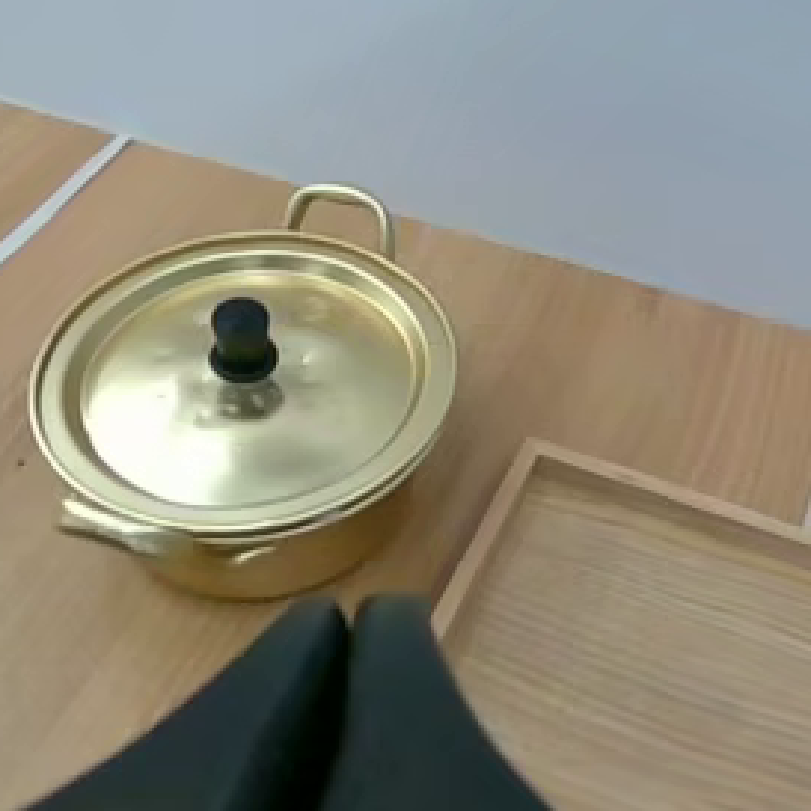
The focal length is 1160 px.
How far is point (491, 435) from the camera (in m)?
0.539
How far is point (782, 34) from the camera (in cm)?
49.6
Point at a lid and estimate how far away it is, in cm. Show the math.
Position in the image: (245, 384)
Opposite edges: (57, 468), (435, 301)
Size in the image = sqrt((435 - 57)**2 + (468 - 301)**2) = 413 px
Actual size ~ 16.5 cm
Depth = focal length * actual size / size in the image = 1160 * 16.5 / 413 = 46.3 cm
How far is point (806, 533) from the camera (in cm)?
47.3
